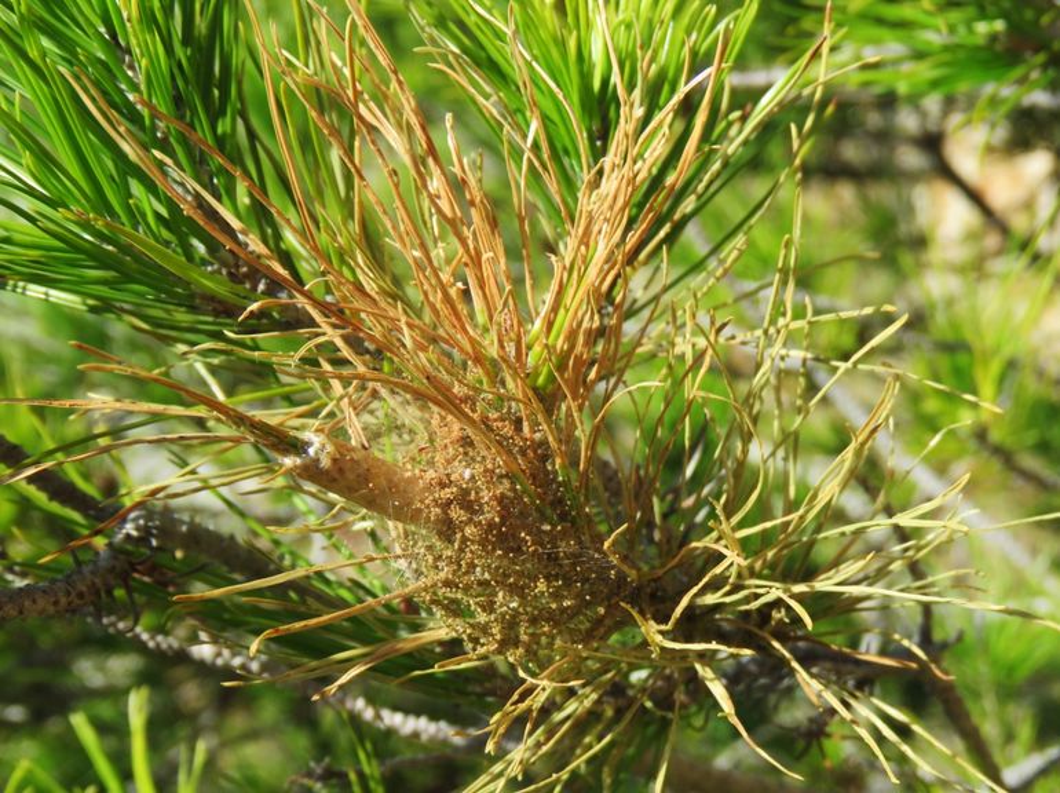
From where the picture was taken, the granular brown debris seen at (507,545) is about 31.6 cm away.
